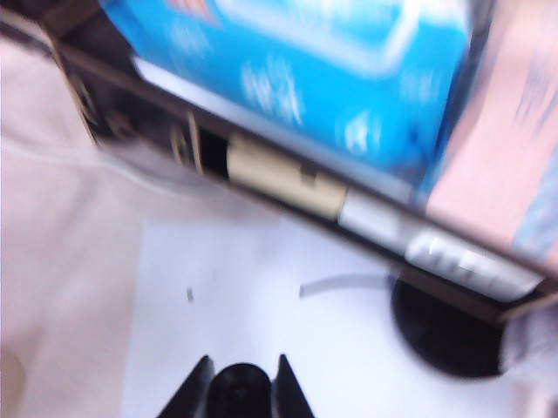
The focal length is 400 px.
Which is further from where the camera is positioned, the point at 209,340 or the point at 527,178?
the point at 209,340

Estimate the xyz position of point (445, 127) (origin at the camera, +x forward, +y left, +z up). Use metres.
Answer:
(0.212, -0.086, 0.043)

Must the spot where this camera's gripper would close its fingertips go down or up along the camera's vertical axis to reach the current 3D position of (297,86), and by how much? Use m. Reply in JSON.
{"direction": "up", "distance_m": 0.103}

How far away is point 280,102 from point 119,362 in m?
0.204

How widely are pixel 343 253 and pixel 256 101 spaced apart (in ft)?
0.525

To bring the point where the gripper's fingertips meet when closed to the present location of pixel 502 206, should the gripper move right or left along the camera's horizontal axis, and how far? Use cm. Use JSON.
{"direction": "right", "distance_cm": 11.5}

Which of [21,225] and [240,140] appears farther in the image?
[21,225]

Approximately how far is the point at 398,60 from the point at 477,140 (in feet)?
0.216

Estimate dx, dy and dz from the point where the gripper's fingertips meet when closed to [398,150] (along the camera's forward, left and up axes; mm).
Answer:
(123, -72, 69)

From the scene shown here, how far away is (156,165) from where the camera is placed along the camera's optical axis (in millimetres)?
352

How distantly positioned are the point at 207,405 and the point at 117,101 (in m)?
0.251

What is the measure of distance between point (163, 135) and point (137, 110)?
24 mm

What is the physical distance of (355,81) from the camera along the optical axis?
0.211 meters

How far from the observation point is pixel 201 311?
0.968 feet

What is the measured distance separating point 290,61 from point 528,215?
14.3 centimetres

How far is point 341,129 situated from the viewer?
21.9 cm

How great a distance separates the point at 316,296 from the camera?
1.024 feet

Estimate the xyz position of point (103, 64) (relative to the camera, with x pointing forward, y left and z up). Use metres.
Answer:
(0.258, 0.117, 0.093)

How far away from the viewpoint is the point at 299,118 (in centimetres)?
22.5

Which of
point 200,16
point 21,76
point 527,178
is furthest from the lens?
point 21,76

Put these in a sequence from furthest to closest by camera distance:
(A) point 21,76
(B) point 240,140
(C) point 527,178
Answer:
(A) point 21,76 → (B) point 240,140 → (C) point 527,178

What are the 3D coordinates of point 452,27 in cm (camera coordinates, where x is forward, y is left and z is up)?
(24.3, -10.2, 11.0)

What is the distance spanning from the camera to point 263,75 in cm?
21.6

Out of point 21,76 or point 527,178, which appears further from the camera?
point 21,76

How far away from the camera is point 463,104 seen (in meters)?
0.211

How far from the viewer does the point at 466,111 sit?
0.204 m

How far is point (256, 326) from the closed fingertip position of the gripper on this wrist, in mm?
206
